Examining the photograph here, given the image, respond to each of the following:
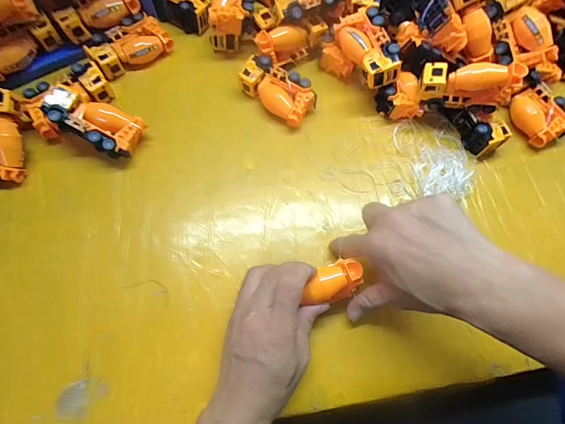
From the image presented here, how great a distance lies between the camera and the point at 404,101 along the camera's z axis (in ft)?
1.399

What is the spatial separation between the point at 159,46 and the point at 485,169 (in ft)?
1.541

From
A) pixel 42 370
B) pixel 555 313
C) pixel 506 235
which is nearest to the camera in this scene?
pixel 555 313

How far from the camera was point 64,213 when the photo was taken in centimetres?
39.0

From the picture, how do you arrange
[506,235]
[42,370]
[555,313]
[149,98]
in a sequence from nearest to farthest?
1. [555,313]
2. [42,370]
3. [506,235]
4. [149,98]

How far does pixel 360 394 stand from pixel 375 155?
0.275m

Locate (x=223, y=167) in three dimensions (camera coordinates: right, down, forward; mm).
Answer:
(-75, -56, 420)

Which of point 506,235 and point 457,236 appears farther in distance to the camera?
point 506,235

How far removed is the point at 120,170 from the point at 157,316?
0.187 metres

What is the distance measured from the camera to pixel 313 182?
41.5 cm

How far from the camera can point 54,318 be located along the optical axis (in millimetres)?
340

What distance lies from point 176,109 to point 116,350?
303mm

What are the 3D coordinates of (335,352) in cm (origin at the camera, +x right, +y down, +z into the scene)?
(5.5, 14.6, 34.6)

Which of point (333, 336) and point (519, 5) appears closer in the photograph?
point (333, 336)

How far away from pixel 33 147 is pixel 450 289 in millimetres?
490

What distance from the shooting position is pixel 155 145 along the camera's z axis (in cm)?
43.1

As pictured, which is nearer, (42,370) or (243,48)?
(42,370)

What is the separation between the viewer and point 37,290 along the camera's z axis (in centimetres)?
35.0

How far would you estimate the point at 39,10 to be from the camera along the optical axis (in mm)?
430

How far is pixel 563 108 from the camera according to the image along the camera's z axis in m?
0.421

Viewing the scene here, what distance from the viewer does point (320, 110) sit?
453 mm

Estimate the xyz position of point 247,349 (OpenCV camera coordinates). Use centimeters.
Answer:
(-3.0, 11.8, 28.4)

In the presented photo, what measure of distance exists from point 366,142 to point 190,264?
268mm
